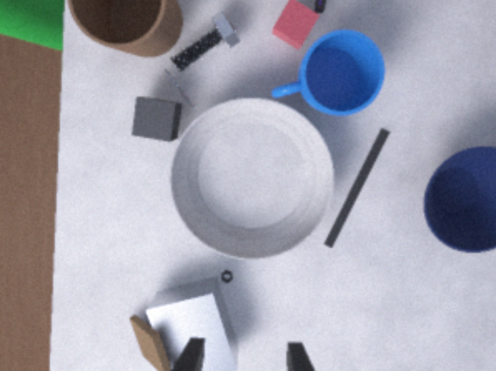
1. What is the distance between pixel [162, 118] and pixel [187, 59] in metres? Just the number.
0.07
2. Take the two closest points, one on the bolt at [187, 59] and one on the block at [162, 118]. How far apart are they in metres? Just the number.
0.03
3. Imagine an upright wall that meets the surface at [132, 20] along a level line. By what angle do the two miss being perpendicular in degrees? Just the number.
0
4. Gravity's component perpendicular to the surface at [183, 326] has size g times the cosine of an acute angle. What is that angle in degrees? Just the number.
0
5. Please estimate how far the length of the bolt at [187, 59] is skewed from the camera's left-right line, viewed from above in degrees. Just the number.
34
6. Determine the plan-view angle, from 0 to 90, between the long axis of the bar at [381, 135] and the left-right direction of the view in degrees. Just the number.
66
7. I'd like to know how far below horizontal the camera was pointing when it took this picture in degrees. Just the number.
79
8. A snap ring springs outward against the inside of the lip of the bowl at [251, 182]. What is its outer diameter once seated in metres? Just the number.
0.17
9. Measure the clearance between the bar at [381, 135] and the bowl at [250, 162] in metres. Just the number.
0.04
